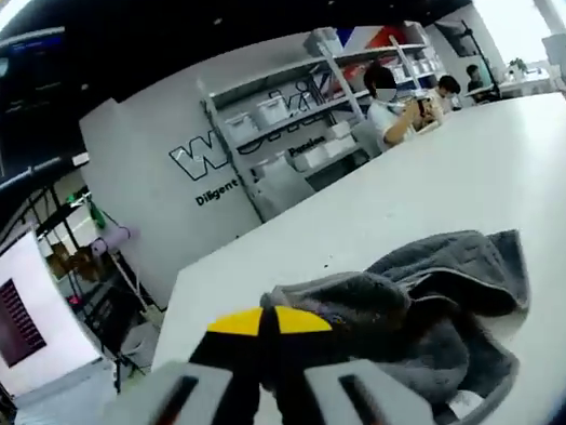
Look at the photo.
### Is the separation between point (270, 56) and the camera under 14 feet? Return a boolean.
True

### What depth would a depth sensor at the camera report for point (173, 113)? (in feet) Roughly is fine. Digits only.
7

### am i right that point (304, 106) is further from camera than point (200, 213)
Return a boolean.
True

